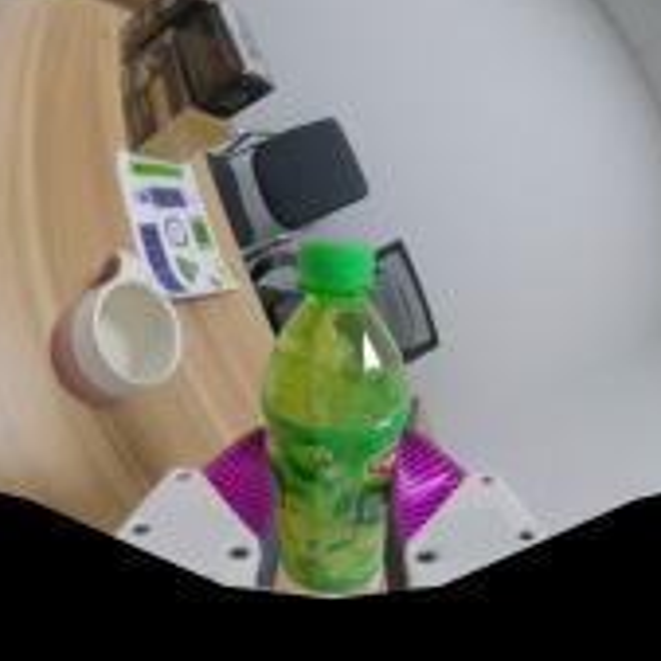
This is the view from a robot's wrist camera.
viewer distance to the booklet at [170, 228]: 345 mm
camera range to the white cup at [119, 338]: 240 mm
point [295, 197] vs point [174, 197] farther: point [295, 197]
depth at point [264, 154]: 1162 mm
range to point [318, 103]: 1312 mm
